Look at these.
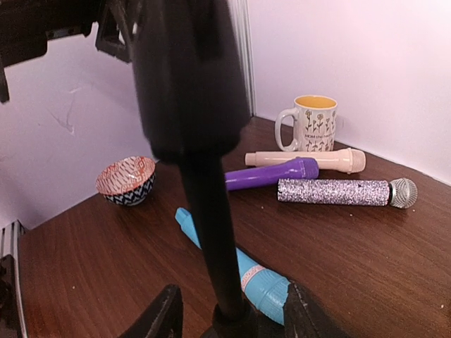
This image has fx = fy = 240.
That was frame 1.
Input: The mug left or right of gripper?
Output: Right
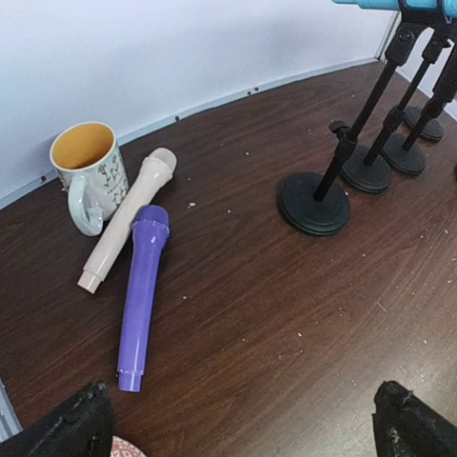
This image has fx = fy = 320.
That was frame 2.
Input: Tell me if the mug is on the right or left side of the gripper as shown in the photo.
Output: Left
